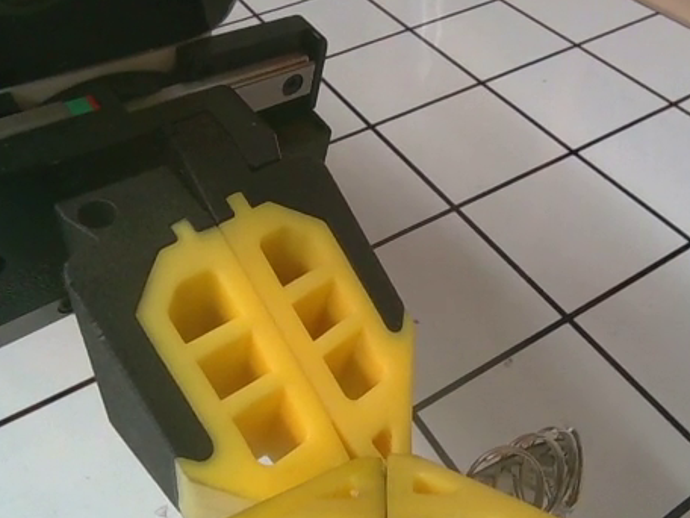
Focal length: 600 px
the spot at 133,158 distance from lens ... 0.115m
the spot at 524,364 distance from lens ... 0.293m
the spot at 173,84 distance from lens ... 0.130m
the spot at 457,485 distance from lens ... 0.078m
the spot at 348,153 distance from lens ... 0.411m
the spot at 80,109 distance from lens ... 0.113m
